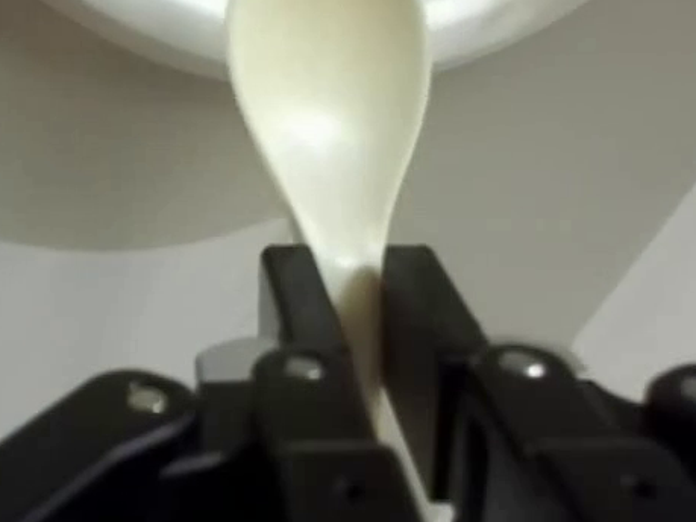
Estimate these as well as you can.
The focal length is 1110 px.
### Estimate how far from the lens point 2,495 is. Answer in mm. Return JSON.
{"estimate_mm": 102}

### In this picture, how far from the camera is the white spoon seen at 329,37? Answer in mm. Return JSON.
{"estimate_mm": 179}

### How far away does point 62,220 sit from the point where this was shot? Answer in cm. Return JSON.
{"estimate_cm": 22.6}

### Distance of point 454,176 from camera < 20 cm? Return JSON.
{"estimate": false}

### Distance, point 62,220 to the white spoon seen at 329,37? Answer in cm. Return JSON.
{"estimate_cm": 7.8}

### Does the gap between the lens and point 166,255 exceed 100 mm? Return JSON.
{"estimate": true}

